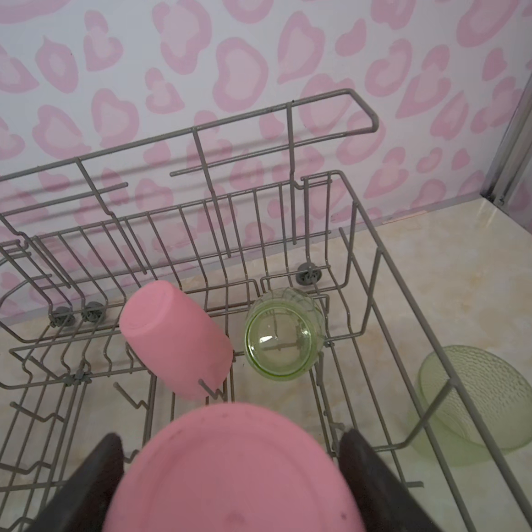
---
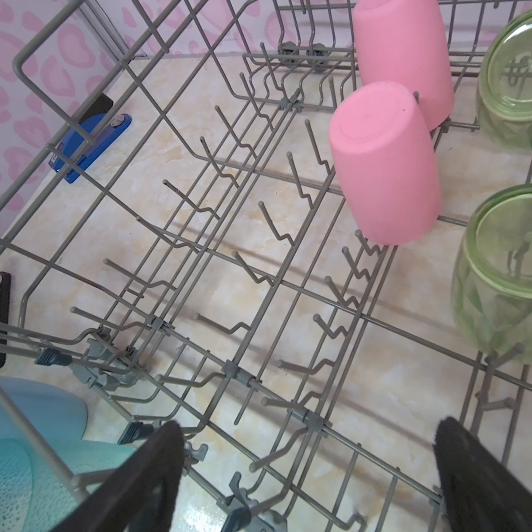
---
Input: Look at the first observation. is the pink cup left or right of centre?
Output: left
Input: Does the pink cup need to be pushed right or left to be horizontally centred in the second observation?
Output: left
